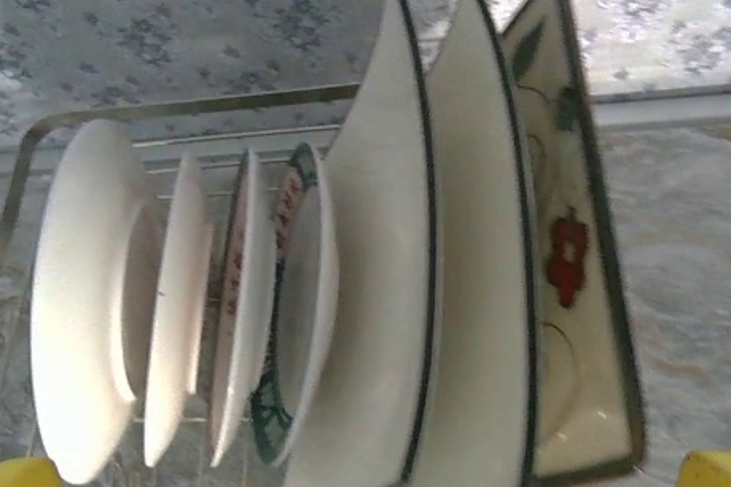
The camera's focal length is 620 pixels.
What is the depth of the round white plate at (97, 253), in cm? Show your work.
Physical size ≈ 18.2 cm
Opposite edges: (70, 481), (113, 124)
Size in pixels = √((113 − 70)² + (481 − 124)²) = 360 px
Depth = focal length × physical size ÷ size in pixels = 620 × 18.2 ÷ 360 = 31.3 cm
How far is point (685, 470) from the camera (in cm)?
9.1
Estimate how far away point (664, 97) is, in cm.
48.6
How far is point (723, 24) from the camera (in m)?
0.430
